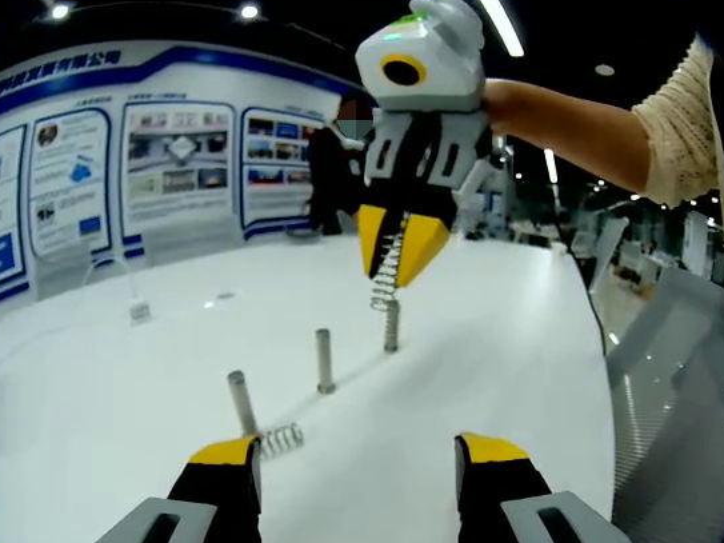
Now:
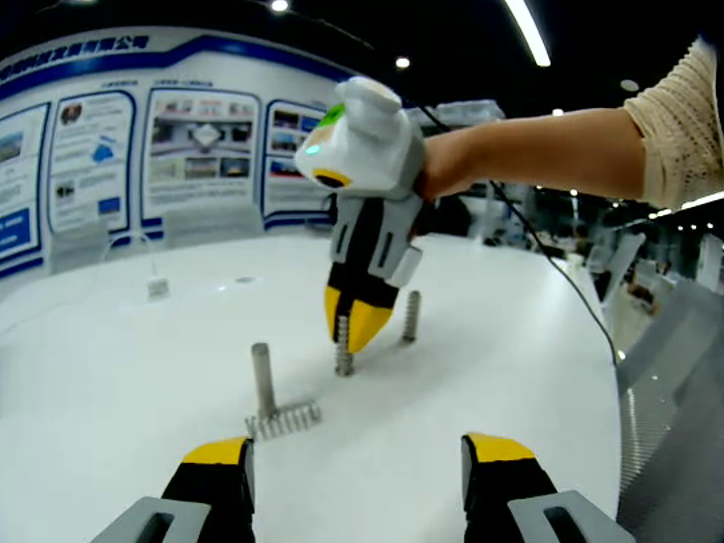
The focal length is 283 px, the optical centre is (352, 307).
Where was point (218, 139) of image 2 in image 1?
[194, 151]
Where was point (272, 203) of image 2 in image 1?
[252, 212]
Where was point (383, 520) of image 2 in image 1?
[371, 540]
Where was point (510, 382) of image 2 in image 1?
[496, 385]
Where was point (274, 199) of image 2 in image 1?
[253, 207]
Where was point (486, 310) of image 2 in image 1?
[470, 309]
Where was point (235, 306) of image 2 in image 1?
[216, 325]
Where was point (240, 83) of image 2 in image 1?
[214, 92]
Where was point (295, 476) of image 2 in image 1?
[282, 501]
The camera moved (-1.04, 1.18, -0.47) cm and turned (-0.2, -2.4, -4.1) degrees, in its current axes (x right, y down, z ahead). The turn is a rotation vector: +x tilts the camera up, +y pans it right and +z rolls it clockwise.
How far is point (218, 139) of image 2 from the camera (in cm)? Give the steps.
In image 1: (194, 151)
Lens distortion: too large to triangulate
Depth by eye ≈ 166.7 cm
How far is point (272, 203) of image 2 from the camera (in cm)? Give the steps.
In image 1: (252, 212)
Lens distortion: too large to triangulate
Depth by eye ≈ 217.4 cm
